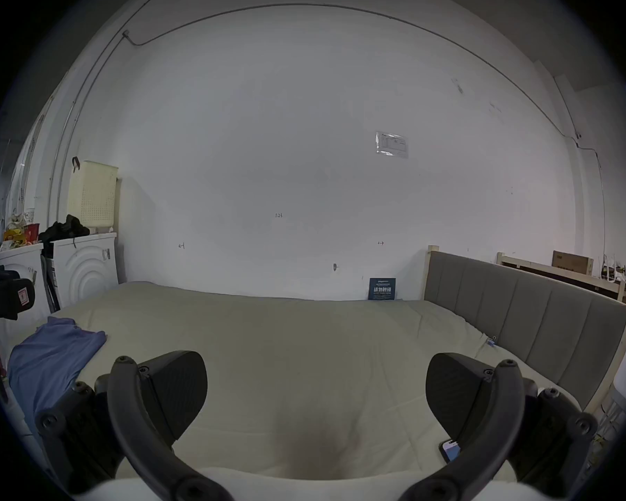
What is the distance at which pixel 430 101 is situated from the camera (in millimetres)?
1032

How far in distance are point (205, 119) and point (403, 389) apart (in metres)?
1.68

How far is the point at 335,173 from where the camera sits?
1085 millimetres

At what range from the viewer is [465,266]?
74.5cm

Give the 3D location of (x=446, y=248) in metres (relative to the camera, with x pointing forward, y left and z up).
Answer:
(1.152, -0.913, 0.017)

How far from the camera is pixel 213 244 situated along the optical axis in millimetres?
1101

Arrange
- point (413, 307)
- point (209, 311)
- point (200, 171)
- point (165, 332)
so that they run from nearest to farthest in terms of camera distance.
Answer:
point (165, 332) < point (209, 311) < point (413, 307) < point (200, 171)

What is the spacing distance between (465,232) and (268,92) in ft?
5.47

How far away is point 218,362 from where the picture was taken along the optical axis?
1.543ft

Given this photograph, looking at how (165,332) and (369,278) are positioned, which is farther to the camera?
(369,278)

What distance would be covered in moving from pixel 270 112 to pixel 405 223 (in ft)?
3.58

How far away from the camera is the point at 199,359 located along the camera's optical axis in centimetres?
7.5

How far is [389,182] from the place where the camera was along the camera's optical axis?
1101mm

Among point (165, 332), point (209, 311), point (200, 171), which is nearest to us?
point (165, 332)

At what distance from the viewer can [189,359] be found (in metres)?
0.07

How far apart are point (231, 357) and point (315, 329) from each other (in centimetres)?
34.0

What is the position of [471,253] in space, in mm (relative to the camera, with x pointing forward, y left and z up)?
(1164, -1174, -10)

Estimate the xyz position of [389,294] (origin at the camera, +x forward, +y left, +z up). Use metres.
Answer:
(1.167, -0.484, -0.276)

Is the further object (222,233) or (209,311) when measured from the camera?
(222,233)

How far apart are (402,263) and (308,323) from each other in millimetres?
718

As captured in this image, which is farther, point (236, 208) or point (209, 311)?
point (236, 208)

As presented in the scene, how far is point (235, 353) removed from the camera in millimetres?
529

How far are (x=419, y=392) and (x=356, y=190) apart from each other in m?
1.02
